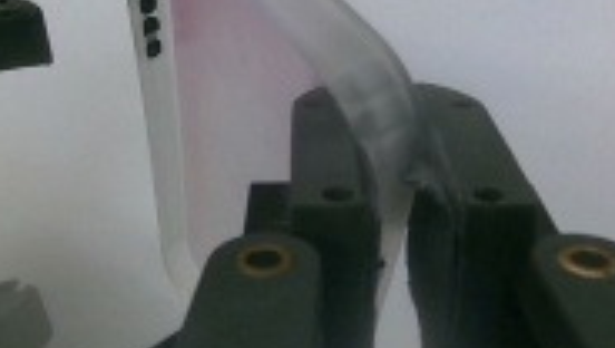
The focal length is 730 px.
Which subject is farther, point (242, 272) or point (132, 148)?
point (132, 148)

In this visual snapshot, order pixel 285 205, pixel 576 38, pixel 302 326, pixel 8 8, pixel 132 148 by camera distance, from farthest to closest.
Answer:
pixel 132 148, pixel 576 38, pixel 8 8, pixel 285 205, pixel 302 326

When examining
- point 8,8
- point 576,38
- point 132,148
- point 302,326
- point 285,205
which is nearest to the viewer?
point 302,326

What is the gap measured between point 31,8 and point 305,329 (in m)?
0.184

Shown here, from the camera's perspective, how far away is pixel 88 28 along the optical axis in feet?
1.383

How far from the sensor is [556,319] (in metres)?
0.065

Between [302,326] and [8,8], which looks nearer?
[302,326]

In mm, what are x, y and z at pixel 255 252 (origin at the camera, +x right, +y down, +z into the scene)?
(-5, 8, 73)

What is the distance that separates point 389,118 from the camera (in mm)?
93

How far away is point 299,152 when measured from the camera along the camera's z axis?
3.50 inches

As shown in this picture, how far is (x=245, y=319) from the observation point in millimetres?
63

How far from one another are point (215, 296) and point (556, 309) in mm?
30

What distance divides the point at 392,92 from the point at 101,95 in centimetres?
31.0

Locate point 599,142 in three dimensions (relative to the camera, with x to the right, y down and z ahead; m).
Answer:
(0.107, -0.012, 0.265)

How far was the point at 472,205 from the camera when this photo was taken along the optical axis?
0.247 ft

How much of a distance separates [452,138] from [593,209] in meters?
0.179

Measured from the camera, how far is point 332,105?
10.4 centimetres

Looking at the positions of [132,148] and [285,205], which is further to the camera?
[132,148]

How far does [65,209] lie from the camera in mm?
334

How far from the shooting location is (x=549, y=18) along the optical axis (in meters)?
0.309

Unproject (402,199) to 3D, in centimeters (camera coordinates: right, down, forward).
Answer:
(1.2, 0.3, 9.4)

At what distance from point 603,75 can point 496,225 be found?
0.761 feet

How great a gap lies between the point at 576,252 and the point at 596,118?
21.8cm
